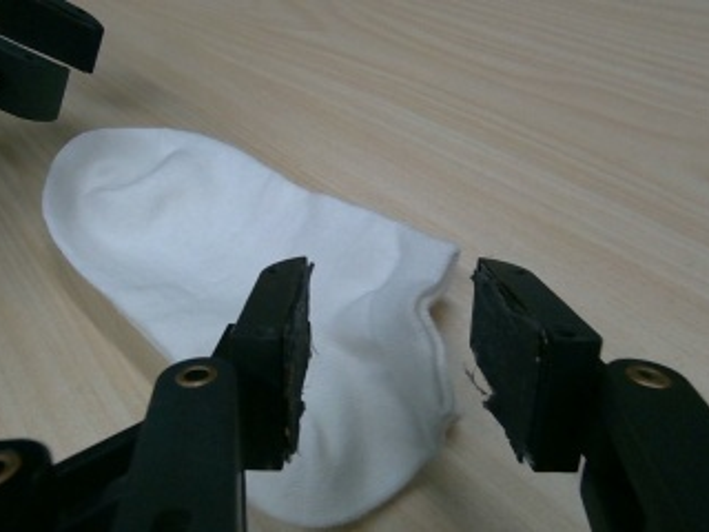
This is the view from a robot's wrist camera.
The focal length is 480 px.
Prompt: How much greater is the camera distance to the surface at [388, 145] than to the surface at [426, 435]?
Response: 2.9 inches

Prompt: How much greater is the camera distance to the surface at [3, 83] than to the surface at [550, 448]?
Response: 3.7 inches

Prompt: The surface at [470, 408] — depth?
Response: 5.5 inches

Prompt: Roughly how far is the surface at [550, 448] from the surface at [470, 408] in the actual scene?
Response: 2.8 inches

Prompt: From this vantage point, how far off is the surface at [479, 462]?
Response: 5.2 inches

